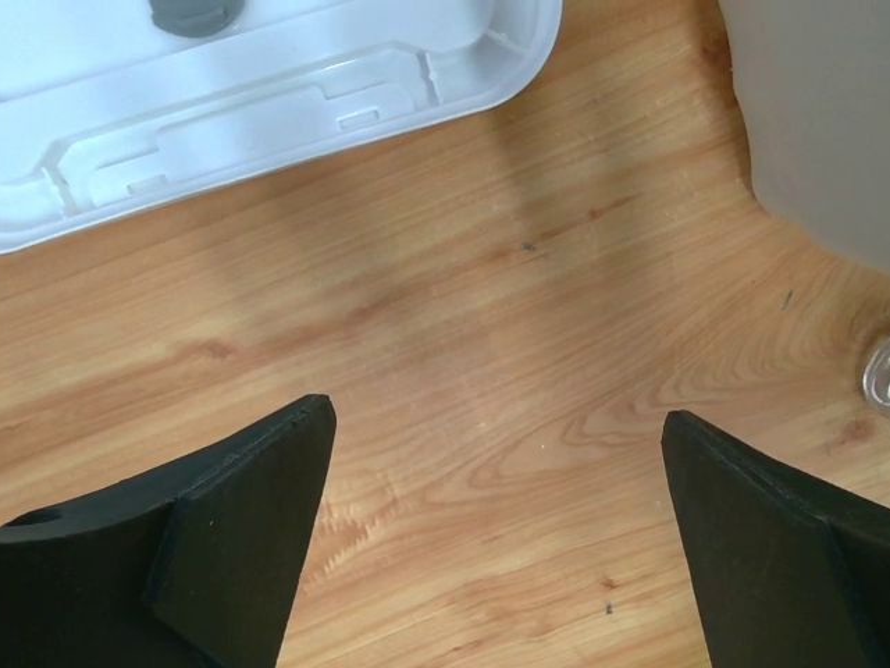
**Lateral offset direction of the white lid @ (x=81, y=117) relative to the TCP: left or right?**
left

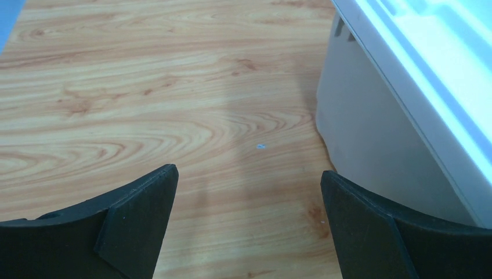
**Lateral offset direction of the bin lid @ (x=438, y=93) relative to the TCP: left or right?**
right

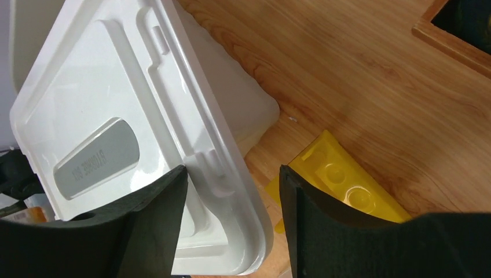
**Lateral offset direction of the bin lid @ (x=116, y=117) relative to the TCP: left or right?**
left

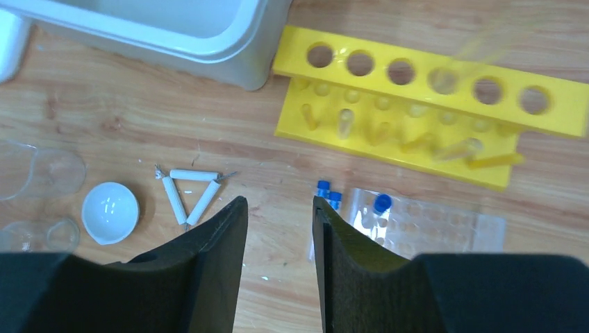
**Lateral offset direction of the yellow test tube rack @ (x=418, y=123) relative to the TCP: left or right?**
right

